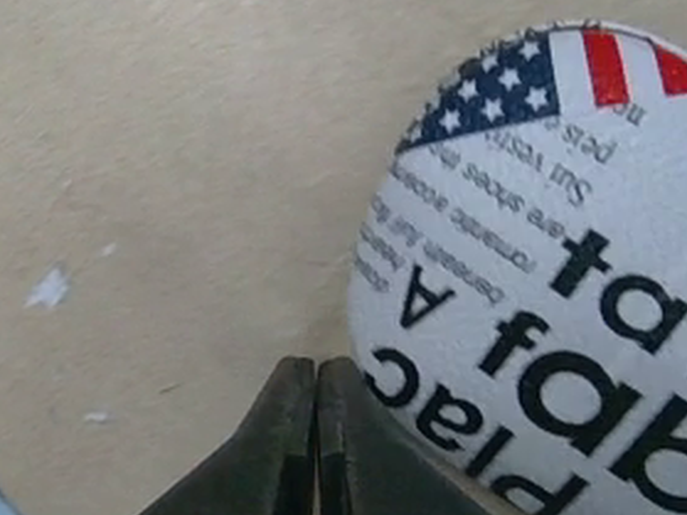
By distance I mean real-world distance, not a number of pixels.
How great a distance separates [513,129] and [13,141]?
87mm

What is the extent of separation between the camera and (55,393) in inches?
6.45

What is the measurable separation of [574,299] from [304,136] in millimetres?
56

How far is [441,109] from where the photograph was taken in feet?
0.40

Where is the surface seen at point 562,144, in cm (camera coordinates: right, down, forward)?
(2.6, -1.3, 11.4)

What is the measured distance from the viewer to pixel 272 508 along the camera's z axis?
8.7cm

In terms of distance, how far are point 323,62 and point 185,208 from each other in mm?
32

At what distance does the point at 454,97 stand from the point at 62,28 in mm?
71

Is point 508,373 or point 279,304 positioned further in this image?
point 279,304

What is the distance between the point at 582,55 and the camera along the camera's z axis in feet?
0.39

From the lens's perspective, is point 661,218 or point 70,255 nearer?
point 661,218

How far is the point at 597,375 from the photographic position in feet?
0.38

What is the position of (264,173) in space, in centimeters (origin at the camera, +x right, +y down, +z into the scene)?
(-1.3, -1.3, 15.4)

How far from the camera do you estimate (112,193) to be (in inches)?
6.24

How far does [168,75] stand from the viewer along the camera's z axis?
0.508ft

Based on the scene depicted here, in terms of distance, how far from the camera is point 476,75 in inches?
4.78

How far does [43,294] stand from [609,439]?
3.76 inches

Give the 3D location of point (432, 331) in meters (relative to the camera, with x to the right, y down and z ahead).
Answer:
(0.011, 0.009, 0.124)

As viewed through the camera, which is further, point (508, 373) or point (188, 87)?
point (188, 87)

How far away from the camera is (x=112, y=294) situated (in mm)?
160

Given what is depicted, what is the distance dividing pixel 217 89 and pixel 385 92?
27 millimetres
